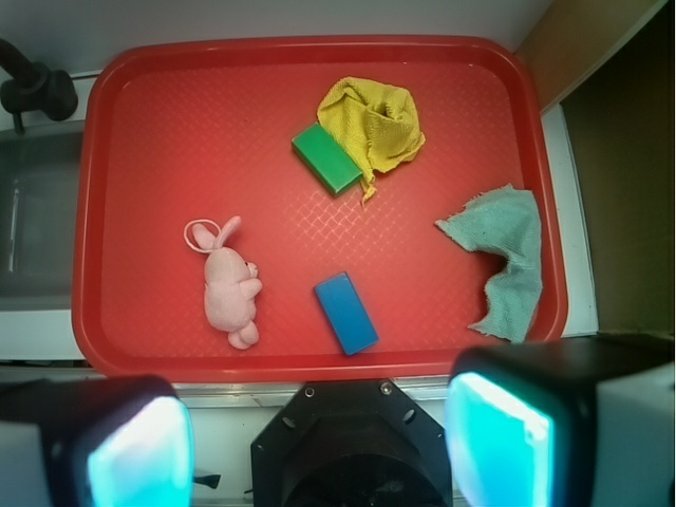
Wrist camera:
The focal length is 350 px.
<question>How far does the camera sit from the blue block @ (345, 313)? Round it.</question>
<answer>28 centimeters</answer>
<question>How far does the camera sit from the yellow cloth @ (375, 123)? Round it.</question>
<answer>27 centimeters</answer>
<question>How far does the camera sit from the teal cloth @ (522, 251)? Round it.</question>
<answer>28 centimeters</answer>
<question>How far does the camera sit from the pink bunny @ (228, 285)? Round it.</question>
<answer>26 centimeters</answer>
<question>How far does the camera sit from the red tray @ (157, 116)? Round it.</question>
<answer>30 centimeters</answer>
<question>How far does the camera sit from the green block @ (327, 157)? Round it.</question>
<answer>29 centimeters</answer>
